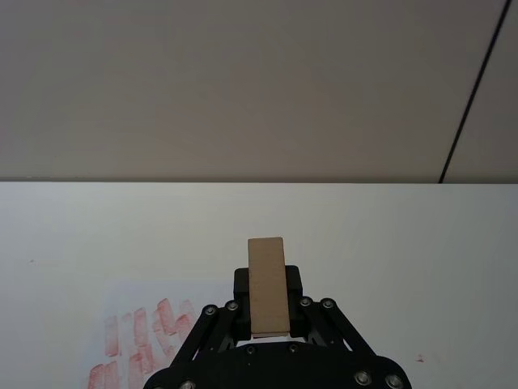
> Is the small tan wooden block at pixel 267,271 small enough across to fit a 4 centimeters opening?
Yes.
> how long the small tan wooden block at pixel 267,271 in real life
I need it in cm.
It's 4.6 centimeters long.
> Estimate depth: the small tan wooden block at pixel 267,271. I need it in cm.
15.7 centimeters from the camera.
